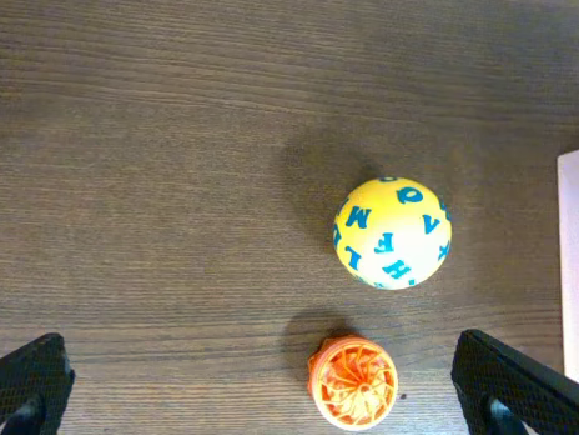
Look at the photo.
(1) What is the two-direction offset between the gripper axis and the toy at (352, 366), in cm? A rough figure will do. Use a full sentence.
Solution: The sideways and vertical offset from the gripper's axis to the toy at (352, 366) is 5 centimeters right and 11 centimeters down.
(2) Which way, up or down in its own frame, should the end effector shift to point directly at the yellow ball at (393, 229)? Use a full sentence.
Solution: For pointing at the yellow ball at (393, 229), the required vertical shift in the tool frame is down.
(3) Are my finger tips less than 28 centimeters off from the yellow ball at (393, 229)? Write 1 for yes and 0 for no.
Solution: 1
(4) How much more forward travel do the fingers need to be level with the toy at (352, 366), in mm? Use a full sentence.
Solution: The along-axis distance from the fingertips to the toy at (352, 366) works out to 103 millimeters.
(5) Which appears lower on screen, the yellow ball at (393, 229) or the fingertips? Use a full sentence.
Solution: In the photo, the fingertips appear lower than the yellow ball at (393, 229).
